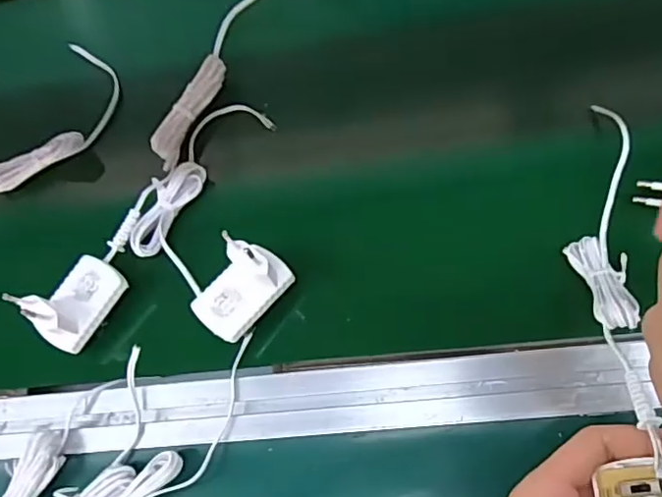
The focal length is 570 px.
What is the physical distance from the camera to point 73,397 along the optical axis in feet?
1.254

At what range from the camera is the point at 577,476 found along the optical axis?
23.1 centimetres

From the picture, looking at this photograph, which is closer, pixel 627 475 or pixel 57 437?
pixel 627 475

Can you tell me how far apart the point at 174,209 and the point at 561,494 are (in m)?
0.314

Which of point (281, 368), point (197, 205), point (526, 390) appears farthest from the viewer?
point (197, 205)

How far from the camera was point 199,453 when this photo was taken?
347 millimetres

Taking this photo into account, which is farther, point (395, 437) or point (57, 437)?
point (57, 437)

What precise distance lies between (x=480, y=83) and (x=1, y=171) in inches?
18.11

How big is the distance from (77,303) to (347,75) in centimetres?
36.4

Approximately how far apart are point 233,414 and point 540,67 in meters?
0.489

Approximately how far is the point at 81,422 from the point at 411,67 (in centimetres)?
46.7

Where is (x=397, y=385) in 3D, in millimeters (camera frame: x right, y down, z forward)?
(41, 85, 341)

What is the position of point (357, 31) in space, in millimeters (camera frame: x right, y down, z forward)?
(30, -208, 599)

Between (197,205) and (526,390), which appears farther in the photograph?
(197,205)

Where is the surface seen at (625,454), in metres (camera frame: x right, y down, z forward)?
(0.133, 0.092, 0.233)

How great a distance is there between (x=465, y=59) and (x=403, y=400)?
42.6 centimetres

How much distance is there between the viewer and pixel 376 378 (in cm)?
34.7

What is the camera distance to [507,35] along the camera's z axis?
1.987 feet

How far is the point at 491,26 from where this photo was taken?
0.602 metres

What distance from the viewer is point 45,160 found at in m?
0.469

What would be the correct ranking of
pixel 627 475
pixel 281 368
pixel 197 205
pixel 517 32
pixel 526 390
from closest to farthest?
pixel 627 475 < pixel 526 390 < pixel 281 368 < pixel 197 205 < pixel 517 32

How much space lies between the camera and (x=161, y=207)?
0.422 metres

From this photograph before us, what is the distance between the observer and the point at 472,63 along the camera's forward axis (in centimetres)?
63.1
